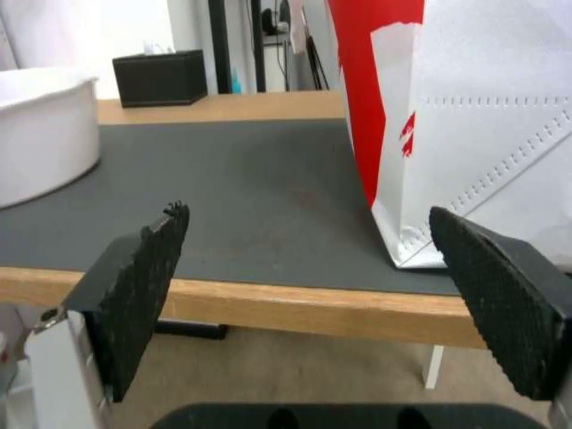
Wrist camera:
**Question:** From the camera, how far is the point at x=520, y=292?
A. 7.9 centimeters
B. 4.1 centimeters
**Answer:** A. 7.9 centimeters

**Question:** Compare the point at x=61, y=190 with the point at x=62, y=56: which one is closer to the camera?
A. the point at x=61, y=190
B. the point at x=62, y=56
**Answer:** A. the point at x=61, y=190

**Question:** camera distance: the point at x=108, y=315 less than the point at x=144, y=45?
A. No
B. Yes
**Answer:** B. Yes

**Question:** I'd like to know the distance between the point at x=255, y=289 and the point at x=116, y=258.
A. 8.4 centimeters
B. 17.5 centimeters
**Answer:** B. 17.5 centimeters

